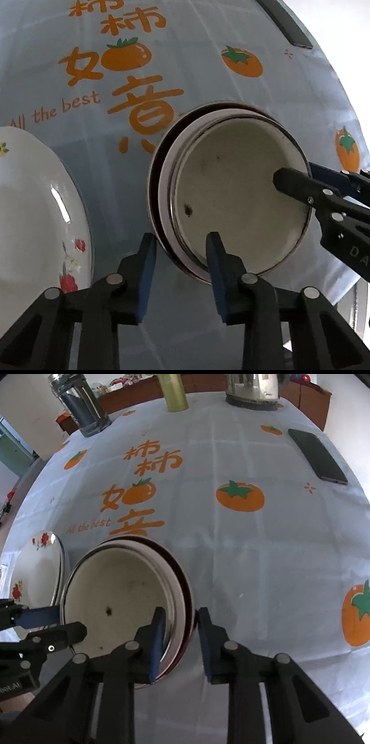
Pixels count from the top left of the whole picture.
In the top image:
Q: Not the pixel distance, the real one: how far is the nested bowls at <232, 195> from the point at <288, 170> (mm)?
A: 49
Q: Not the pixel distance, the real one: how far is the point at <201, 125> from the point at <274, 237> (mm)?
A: 104
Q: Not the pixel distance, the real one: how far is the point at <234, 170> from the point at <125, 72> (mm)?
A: 151
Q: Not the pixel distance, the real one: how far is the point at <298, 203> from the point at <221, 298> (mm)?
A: 109
